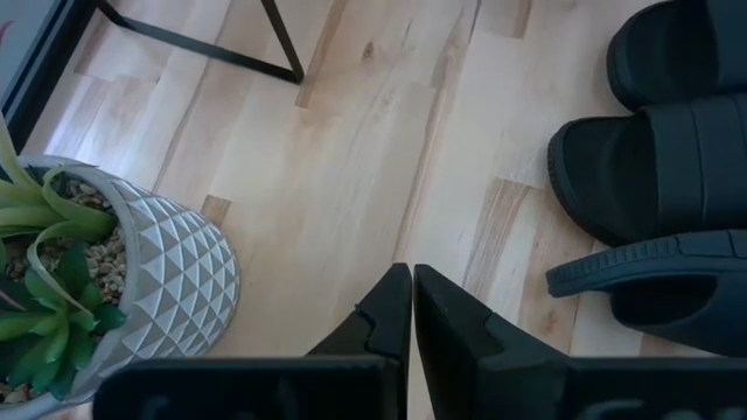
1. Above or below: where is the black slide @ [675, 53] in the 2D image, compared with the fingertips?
Above.
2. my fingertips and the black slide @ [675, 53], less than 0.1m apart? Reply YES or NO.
NO.
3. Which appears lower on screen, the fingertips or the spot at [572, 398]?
The spot at [572, 398].
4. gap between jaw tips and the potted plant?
Approx. 0.155m.
